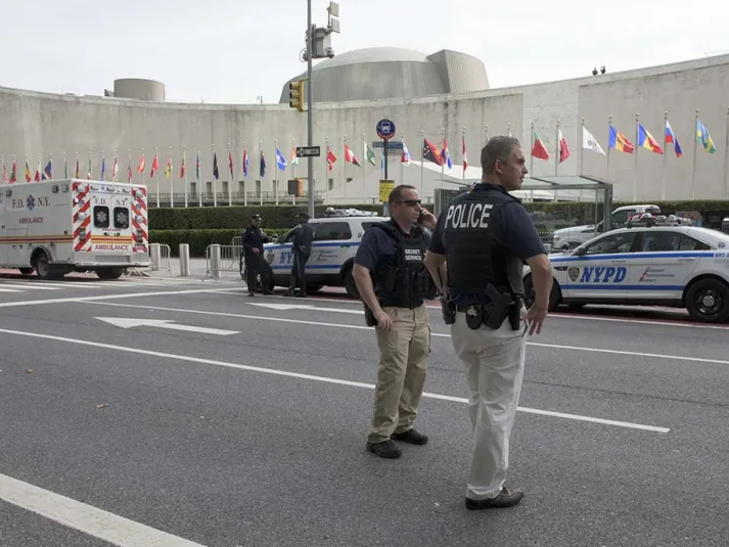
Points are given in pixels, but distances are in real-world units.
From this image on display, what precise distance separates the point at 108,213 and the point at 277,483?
17.4 metres

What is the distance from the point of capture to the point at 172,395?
630 centimetres

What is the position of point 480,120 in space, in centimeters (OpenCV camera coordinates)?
(1024, -1359, 6212)

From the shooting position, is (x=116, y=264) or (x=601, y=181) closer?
(x=601, y=181)

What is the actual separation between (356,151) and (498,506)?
66.1 metres

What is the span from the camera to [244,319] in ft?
37.5

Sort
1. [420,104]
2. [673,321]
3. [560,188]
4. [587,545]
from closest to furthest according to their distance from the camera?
[587,545] < [673,321] < [560,188] < [420,104]

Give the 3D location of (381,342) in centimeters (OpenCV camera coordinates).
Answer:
(11, 44, 454)

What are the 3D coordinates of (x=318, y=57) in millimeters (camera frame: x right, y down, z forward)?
(-1306, -6142, 20069)

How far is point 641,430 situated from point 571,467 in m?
1.06

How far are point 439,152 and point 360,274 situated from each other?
34.3 m

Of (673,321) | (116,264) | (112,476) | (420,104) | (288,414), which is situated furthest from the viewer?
(420,104)

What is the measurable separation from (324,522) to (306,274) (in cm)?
1197

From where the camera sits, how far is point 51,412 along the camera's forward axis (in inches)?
227

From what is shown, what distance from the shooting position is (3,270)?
1026 inches

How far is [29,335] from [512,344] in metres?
8.19

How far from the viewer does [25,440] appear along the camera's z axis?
198 inches

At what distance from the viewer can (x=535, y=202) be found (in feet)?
64.7

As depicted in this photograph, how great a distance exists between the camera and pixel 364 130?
6779 centimetres

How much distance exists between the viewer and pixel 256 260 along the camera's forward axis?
51.1 feet

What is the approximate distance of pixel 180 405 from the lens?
5927mm

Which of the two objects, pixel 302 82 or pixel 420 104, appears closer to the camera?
pixel 302 82

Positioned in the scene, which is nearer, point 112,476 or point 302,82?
point 112,476
